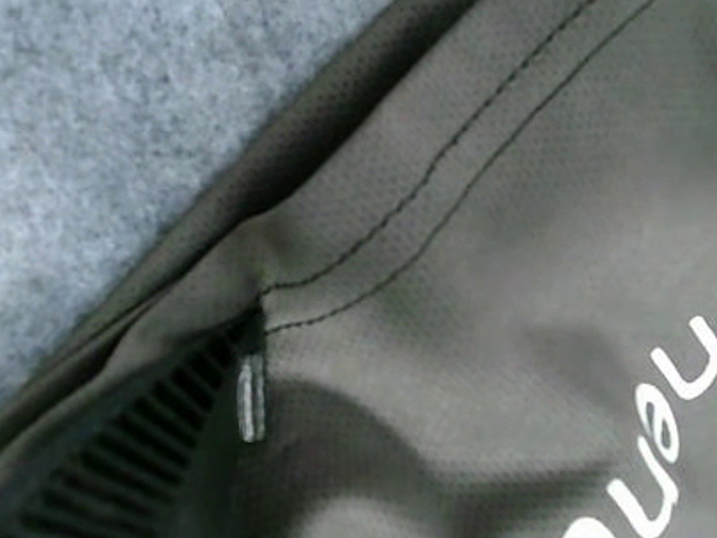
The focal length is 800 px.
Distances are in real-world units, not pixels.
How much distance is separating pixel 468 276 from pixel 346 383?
2.7 centimetres

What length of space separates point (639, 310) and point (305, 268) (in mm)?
66

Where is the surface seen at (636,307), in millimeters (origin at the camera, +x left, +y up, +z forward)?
(-50, -7, 153)

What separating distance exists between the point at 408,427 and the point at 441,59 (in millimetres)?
62

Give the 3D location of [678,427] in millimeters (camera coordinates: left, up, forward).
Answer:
(-62, -30, 165)

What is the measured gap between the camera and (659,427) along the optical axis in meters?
0.162

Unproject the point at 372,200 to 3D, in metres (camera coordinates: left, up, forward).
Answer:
(-0.002, 0.011, 0.125)

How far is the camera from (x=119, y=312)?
11.9cm

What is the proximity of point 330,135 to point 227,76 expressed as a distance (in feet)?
0.059

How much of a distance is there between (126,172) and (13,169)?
0.016 m

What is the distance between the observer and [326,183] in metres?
0.122

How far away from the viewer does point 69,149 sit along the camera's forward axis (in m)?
0.111

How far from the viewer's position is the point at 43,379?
11.7cm

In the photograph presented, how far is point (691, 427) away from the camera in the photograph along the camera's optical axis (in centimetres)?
16.6

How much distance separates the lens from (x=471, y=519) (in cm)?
14.8

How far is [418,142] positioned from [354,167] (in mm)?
11

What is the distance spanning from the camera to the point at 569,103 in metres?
0.135

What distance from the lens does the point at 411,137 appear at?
4.94 inches
